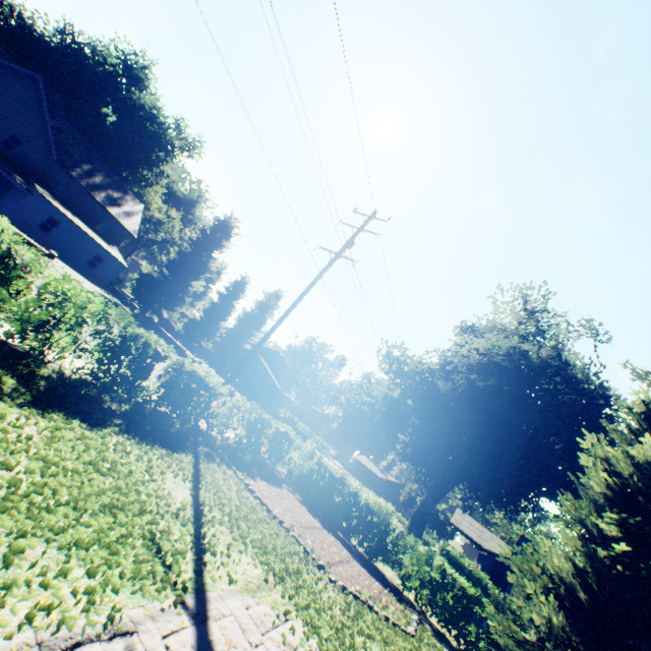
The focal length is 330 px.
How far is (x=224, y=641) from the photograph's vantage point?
3775 mm

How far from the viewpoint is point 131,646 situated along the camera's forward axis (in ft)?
9.63

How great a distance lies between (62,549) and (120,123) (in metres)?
59.1

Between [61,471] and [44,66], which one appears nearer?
[61,471]

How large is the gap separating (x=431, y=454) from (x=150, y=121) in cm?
6050

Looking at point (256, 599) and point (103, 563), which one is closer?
point (103, 563)

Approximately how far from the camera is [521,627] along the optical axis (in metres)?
9.22

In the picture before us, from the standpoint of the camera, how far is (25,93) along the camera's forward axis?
94.6 feet

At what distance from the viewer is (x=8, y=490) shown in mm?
3365

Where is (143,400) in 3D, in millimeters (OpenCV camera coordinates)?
(-4497, 1852, 8062)

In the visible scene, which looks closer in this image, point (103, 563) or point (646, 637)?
point (103, 563)

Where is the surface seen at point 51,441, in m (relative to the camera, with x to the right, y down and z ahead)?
(-3.86, 1.64, 4.58)

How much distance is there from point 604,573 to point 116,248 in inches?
1842

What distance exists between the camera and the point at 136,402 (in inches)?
326

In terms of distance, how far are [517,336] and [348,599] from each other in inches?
949

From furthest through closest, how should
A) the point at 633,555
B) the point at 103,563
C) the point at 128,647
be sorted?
the point at 633,555 > the point at 103,563 > the point at 128,647

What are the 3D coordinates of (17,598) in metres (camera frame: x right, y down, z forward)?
(-2.47, 2.19, 2.62)

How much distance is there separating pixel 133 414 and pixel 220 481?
2722 mm

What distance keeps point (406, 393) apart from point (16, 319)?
2762 cm

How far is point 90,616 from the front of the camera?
2.85m

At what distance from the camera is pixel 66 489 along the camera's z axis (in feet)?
13.1

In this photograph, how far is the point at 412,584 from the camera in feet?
40.9

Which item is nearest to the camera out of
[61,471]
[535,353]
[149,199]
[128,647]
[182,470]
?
[128,647]
